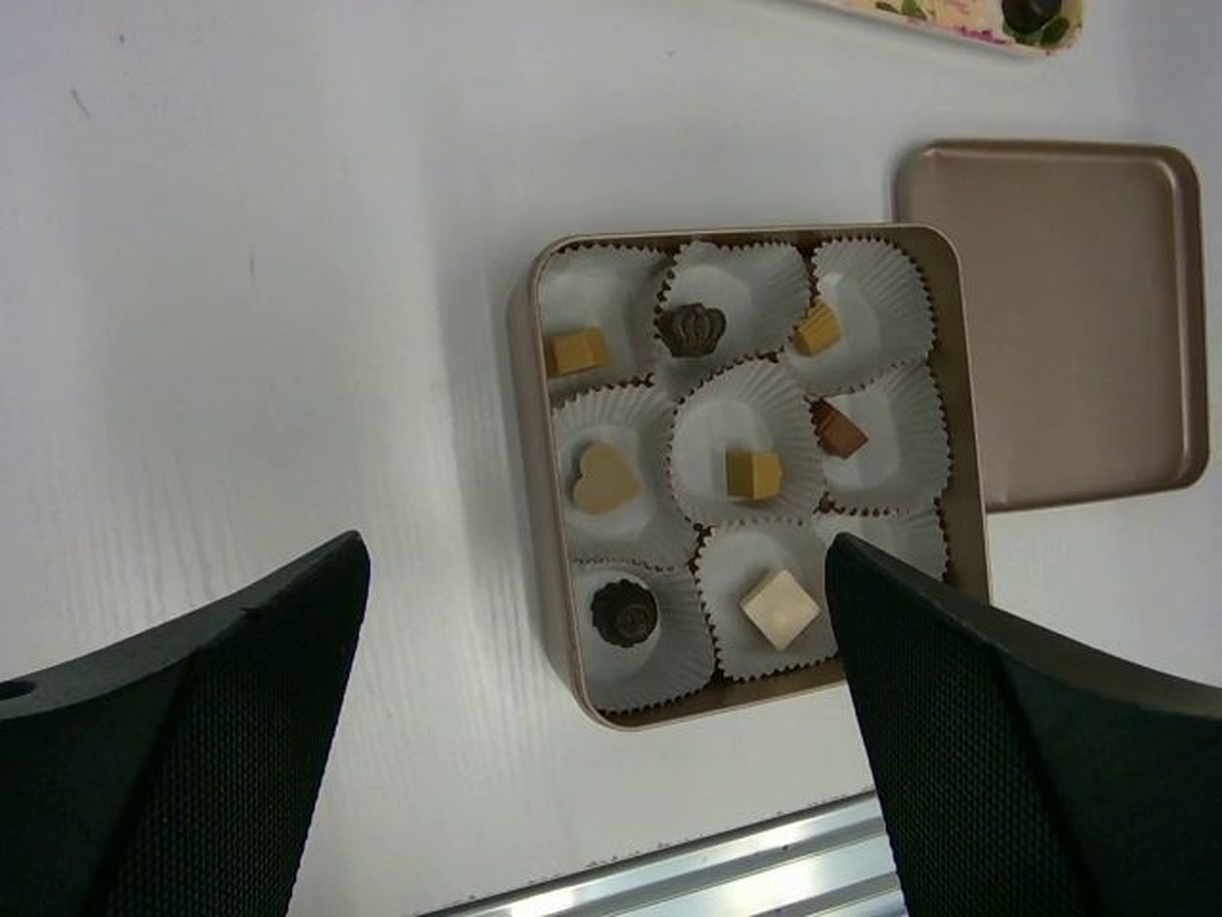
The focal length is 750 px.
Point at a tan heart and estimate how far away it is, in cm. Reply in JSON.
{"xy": [608, 486], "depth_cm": 31.4}
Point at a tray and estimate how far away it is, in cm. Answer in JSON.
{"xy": [1075, 237], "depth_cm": 39.4}
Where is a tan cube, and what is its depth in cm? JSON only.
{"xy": [753, 472], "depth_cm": 32.0}
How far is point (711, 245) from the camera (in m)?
0.301
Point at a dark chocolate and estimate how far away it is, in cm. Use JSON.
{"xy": [625, 606], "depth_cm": 31.8}
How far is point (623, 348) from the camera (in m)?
0.319
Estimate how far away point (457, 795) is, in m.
0.313
